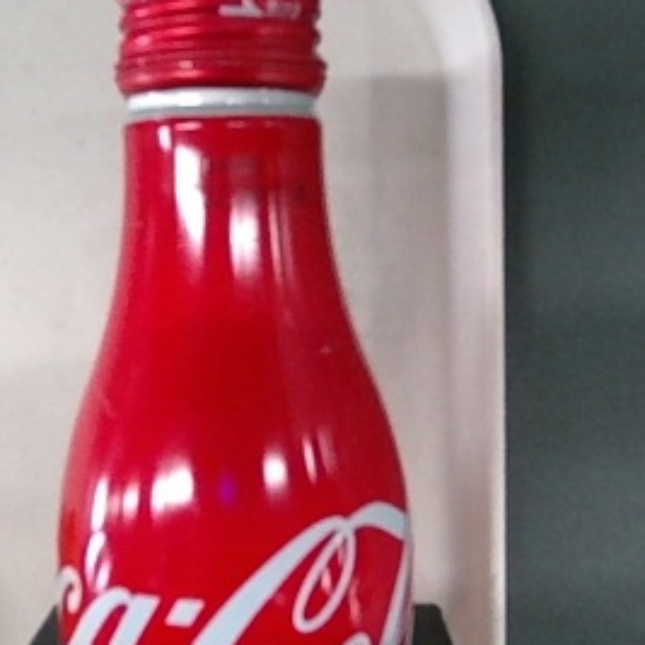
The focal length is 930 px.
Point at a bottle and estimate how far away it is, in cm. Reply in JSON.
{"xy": [230, 535], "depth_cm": 10.8}
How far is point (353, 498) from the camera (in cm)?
11.4
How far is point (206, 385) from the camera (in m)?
0.111
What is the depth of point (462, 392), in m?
0.187
